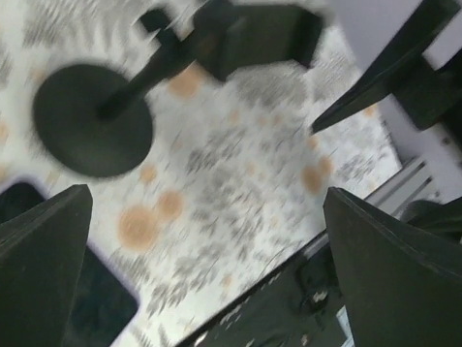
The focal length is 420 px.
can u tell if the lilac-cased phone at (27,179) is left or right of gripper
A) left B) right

A

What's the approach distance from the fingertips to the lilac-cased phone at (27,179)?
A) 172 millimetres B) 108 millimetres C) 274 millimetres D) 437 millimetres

B

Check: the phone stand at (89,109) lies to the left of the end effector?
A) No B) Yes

B

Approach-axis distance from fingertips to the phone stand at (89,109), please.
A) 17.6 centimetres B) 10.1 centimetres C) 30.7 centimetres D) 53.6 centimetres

A

